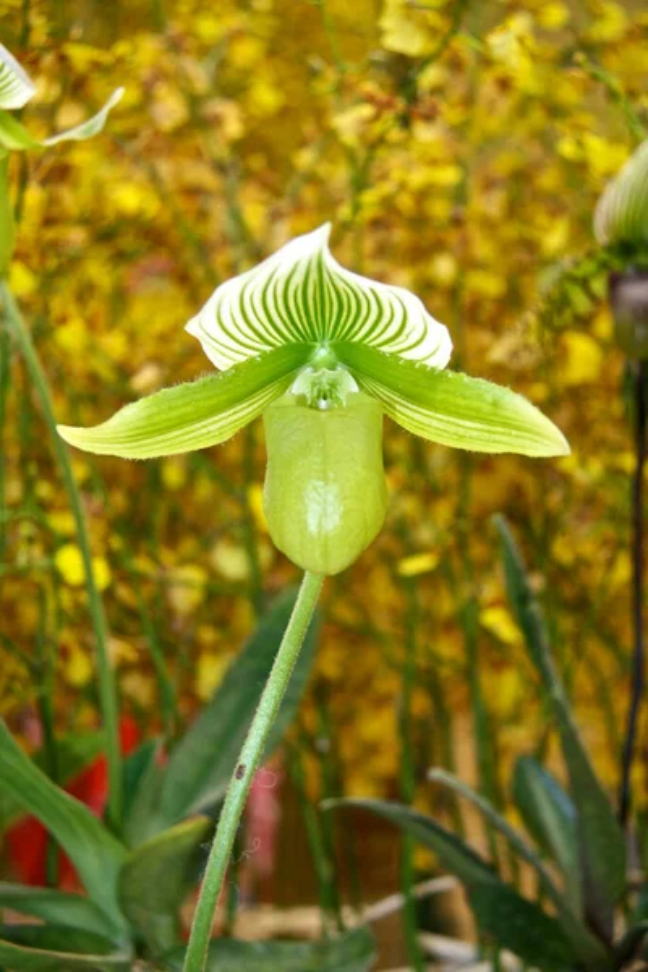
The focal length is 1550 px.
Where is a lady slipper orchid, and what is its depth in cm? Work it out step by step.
Position in the image: (323, 399)
Edges: (60, 428), (556, 428)
Span in pixels = 556 - 60 = 496 px
Real span ~ 10.2 cm
Distance = focal length * real span / span in pixels = 1550 * 10.2 / 496 = 31.9 cm
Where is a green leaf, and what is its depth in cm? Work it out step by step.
Position in the image: (579, 763)
Edges: (501, 517), (608, 938)
Span in pixels = sqrt((608 - 501)**2 + (938 - 517)**2) = 434 px
Real span ~ 12.4 cm
Distance = focal length * real span / span in pixels = 1550 * 12.4 / 434 = 44.3 cm
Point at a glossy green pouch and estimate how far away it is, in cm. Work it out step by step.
Position in the image: (324, 480)
Edges: (323, 572), (324, 409)
Span in pixels = sqrt((324 - 323)**2 + (572 - 409)**2) = 163 px
Real span ~ 3.3 cm
Distance = focal length * real span / span in pixels = 1550 * 3.3 / 163 = 31.4 cm
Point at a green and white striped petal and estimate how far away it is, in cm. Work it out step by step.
Position in the image: (313, 308)
Edges: (206, 305), (446, 331)
Span in pixels = sqrt((446 - 206)**2 + (331 - 305)**2) = 241 px
Real span ~ 4.9 cm
Distance = focal length * real span / span in pixels = 1550 * 4.9 / 241 = 31.5 cm
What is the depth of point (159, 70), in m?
0.521
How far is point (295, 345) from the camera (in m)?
0.328
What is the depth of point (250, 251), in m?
0.549
